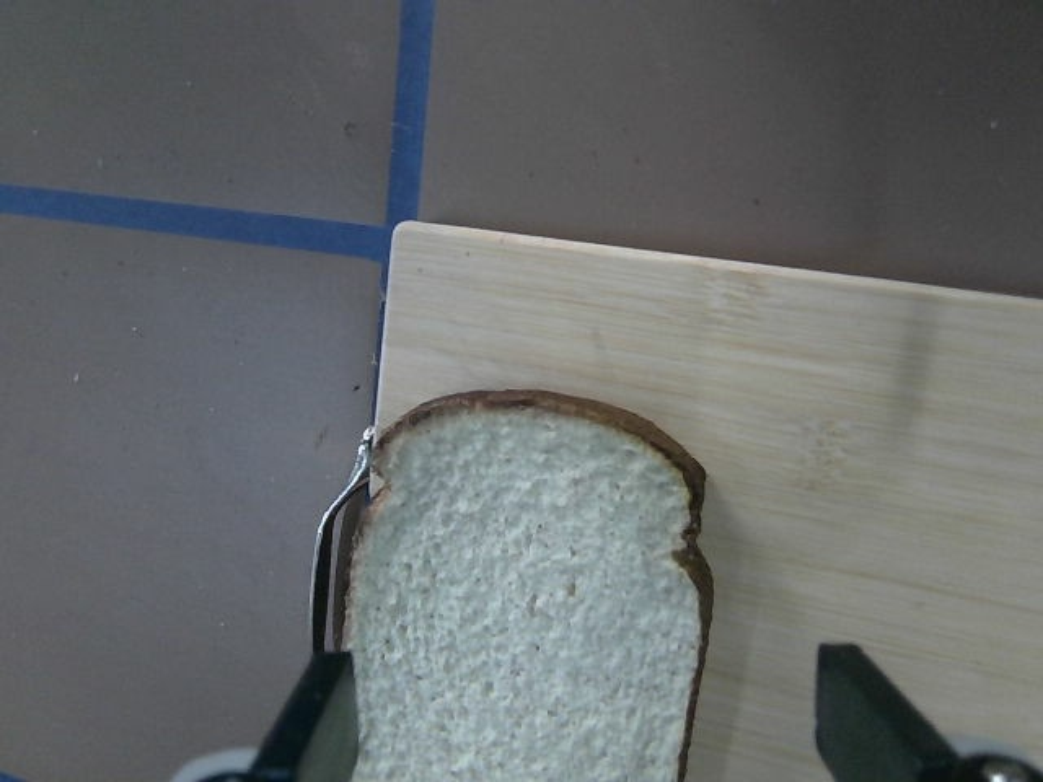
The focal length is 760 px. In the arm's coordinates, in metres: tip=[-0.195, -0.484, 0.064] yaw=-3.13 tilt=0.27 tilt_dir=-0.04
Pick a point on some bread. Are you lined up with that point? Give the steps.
Bread: pixel (527, 626)
Going straight down, the gripper lands at: (609, 597)
Error right in the image ≈ -0.024 m
Error up in the image ≈ -0.011 m
Image right, in the arm's axes = (cos(yaw), sin(yaw)) = (cos(-3.13), sin(-3.13)) = (-1.000, -0.012)
Image up, in the arm's axes = (-sin(yaw), cos(yaw)) = (0.012, -1.000)
Move = error right × image right + error up × image up = -0.024 × (-1.000, -0.012) + (-0.011) × (0.012, -1.000) = (0.024, 0.011) m
Goal = tip + move = (-0.195, -0.484) + (0.024, 0.011) = (-0.171, -0.473) m
Length of the move = √(0.024² + 0.011²) = 0.026 m
Lined up (within 0.02 m)? 0.026 ≥ 0.02, so no
